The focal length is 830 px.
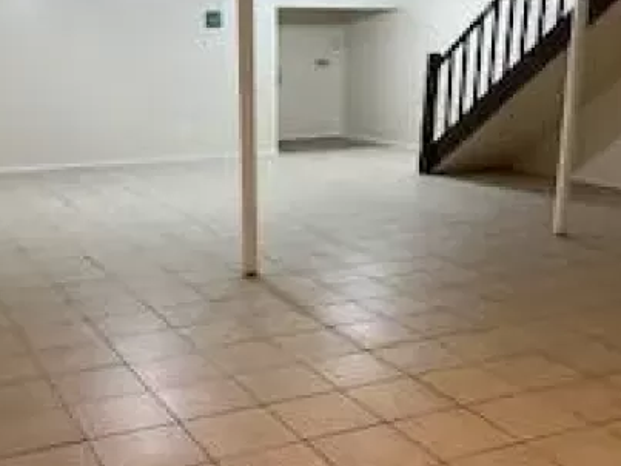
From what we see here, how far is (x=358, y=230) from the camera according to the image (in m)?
5.96

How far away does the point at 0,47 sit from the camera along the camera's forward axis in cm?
824

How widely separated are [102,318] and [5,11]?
210 inches

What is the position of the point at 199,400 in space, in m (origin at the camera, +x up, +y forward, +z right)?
(-0.63, 3.11, -0.42)

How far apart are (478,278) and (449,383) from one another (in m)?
1.58

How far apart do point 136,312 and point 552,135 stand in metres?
5.39

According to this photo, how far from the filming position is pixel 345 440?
9.21ft

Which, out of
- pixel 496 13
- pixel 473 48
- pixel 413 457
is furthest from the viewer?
pixel 473 48

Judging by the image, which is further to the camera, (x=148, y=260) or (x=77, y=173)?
(x=77, y=173)

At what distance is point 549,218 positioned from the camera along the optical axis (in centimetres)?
637

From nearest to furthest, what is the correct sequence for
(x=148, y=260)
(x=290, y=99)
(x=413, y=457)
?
(x=413, y=457)
(x=148, y=260)
(x=290, y=99)

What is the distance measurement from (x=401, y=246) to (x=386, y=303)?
1253 millimetres

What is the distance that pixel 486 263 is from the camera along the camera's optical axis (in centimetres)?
511

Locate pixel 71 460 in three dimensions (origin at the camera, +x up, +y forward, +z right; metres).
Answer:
(-0.73, 2.64, -0.77)

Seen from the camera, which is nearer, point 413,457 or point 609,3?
point 413,457

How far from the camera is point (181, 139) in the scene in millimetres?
9275

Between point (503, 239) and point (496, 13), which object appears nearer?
point (503, 239)

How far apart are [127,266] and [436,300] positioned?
1886mm

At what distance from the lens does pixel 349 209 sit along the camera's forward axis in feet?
22.0

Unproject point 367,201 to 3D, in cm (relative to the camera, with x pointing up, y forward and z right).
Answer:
(27, 704, 48)

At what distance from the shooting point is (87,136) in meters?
8.82

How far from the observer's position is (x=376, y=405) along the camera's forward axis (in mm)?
3087

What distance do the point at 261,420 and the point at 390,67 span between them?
8.13 metres
